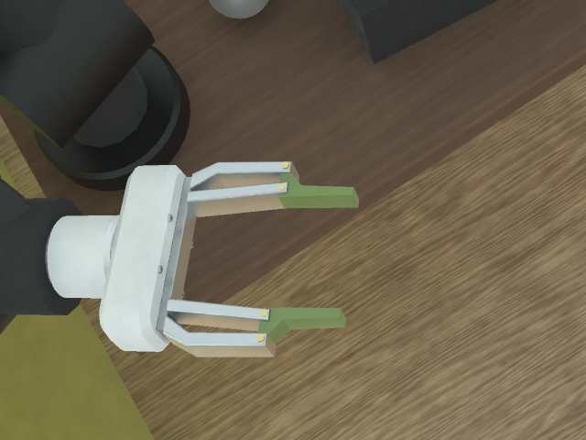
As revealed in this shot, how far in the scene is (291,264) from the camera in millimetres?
1594

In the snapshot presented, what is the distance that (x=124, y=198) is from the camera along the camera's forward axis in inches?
26.47

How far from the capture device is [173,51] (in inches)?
36.70

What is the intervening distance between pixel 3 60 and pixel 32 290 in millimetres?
180

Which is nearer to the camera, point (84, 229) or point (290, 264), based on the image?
point (84, 229)

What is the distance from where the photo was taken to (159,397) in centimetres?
157.1

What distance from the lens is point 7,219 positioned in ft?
2.20

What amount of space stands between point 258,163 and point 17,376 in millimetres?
587

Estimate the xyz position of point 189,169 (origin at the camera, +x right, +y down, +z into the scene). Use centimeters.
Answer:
(-8.4, -4.2, 89.5)

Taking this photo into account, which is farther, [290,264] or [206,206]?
[290,264]

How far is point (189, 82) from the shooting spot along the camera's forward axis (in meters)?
0.92

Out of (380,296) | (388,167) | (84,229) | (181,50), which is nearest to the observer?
(84,229)

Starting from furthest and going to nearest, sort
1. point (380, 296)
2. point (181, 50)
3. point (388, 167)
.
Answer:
point (380, 296) → point (181, 50) → point (388, 167)

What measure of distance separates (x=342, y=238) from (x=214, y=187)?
2.992 ft

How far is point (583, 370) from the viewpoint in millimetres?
1467

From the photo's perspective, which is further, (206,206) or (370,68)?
(370,68)

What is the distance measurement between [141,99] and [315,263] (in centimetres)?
75.2

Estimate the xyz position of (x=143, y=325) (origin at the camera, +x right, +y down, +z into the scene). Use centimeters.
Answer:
(-8.6, 6.1, 63.2)

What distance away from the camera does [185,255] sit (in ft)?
2.20

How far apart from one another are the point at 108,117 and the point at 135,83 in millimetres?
37

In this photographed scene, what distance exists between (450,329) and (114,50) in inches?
34.03

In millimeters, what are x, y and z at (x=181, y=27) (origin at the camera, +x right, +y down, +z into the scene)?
(-95, -165, 938)

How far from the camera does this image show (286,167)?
0.66 m
